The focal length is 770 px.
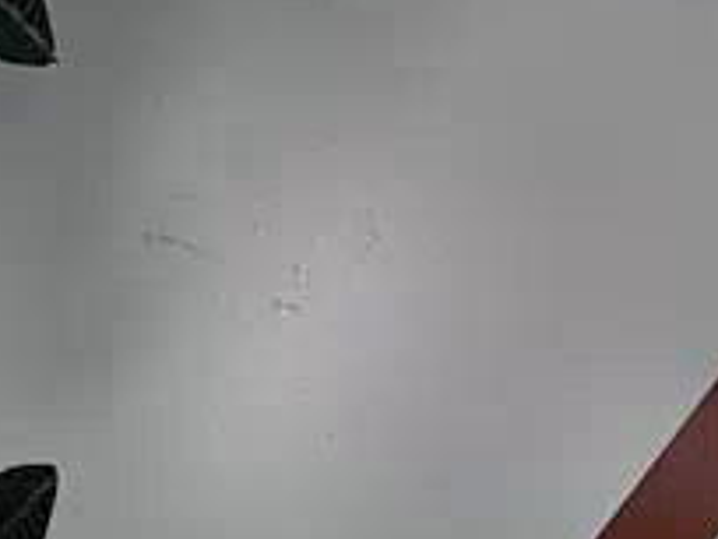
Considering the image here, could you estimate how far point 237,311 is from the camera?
256 mm

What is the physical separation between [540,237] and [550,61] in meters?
0.071

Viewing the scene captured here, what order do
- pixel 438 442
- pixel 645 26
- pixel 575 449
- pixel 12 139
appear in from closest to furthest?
pixel 12 139 → pixel 645 26 → pixel 438 442 → pixel 575 449

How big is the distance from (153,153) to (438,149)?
0.099m

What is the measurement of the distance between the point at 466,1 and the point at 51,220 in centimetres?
14.5

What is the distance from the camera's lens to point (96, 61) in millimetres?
202

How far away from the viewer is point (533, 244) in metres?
0.307

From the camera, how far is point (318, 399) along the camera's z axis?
0.289 metres

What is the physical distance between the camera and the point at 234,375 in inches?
10.47

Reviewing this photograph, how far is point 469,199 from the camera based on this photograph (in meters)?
0.282

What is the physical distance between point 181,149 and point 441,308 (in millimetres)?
124

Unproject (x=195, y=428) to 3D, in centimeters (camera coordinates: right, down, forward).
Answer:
(-5.7, 5.5, 26.8)

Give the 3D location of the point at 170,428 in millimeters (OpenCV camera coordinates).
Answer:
(-65, 54, 263)

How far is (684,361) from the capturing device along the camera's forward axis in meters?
0.397

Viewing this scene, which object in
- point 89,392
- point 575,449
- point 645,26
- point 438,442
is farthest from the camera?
point 575,449

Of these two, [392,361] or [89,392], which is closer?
[89,392]

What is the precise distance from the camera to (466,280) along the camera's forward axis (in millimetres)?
298

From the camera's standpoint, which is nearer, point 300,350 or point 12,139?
point 12,139

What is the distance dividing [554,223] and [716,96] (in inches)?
3.57

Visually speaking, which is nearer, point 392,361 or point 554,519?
point 392,361

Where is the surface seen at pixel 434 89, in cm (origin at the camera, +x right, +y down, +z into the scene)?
(2.5, -6.0, 25.5)

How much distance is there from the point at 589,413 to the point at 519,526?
69mm

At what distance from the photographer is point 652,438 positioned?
416mm
